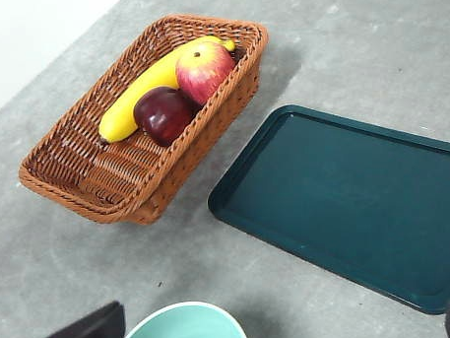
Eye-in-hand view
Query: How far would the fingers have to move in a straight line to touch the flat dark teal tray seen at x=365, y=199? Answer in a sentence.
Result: The separation between the fingertips and the flat dark teal tray measures 31.0 centimeters.
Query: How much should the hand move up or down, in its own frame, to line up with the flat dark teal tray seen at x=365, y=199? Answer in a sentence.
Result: For the arm to point straight at the flat dark teal tray seen at x=365, y=199, its up/down shift in the gripper's own frame is 7.3 centimeters down.
